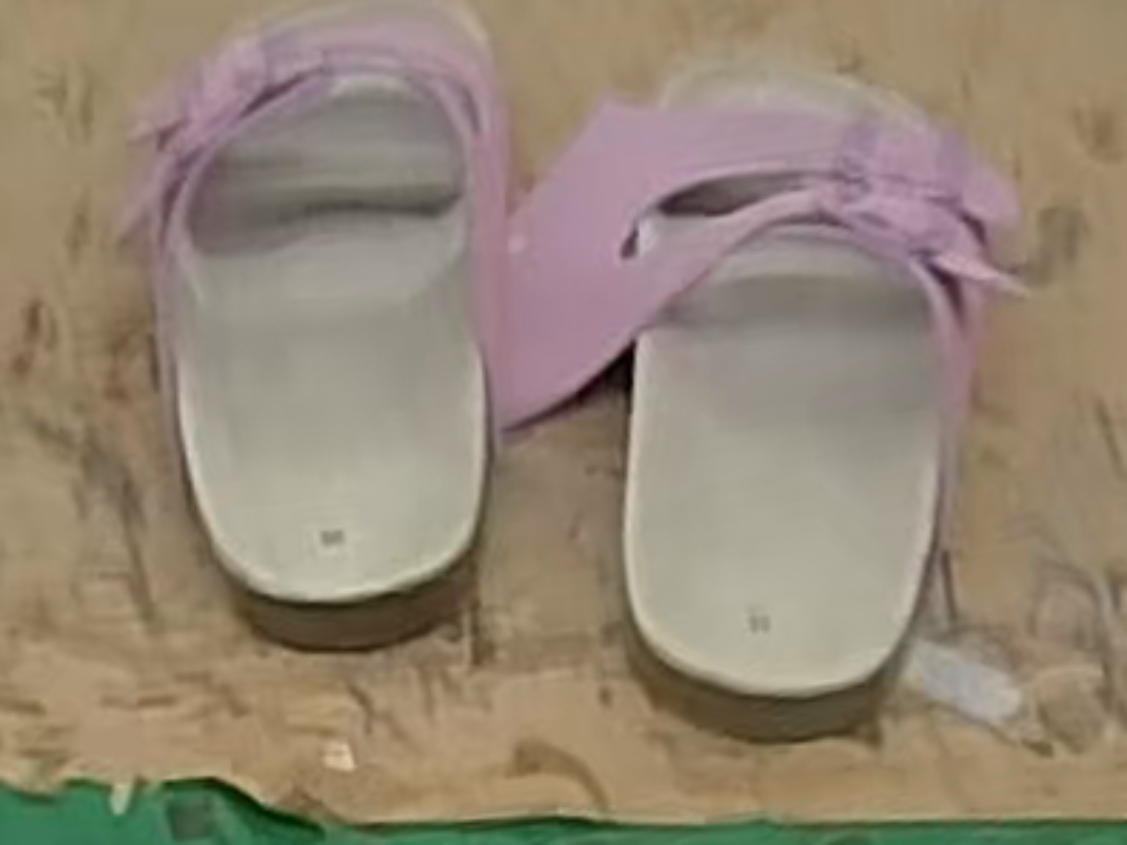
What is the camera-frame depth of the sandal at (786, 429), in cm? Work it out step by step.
Edges: (765, 70), (761, 705)
Physical size across the line of sight ≈ 16.3 cm
Size in pixels = √((765 − 761)² + (705 − 70)²) = 635 px
Focal length ≈ 2230 px
Distance = focal length × physical size / size in pixels = 2230 × 16.3 / 635 = 57.2 cm
